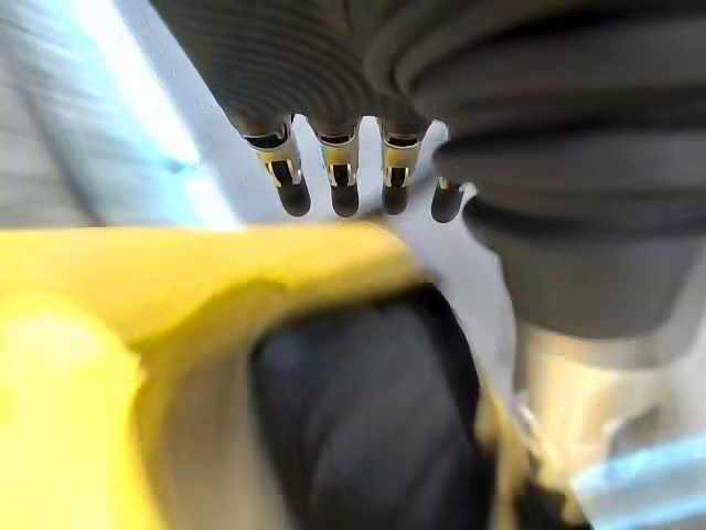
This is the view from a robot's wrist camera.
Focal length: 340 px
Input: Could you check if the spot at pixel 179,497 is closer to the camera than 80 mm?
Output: No.
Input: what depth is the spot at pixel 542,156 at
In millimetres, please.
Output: Roughly 68 mm.
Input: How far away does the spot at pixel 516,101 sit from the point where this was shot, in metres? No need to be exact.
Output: Roughly 0.06 m.
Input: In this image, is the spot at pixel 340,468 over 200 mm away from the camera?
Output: No.
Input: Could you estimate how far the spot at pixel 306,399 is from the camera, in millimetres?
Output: Roughly 136 mm.
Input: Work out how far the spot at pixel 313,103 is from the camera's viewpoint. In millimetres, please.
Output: Roughly 96 mm.
